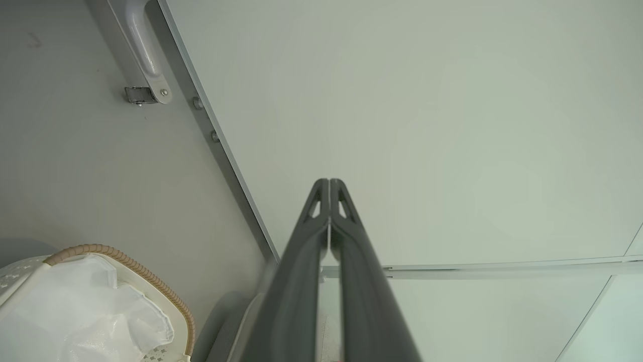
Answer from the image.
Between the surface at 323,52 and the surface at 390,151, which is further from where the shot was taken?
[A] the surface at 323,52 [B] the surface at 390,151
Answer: B
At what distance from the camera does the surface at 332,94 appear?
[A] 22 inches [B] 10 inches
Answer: A
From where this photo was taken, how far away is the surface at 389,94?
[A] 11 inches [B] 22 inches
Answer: B
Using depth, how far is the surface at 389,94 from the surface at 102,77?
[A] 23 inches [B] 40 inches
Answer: A
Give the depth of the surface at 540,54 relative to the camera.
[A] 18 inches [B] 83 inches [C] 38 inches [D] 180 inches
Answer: A
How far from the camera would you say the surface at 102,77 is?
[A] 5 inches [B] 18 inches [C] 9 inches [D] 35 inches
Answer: B
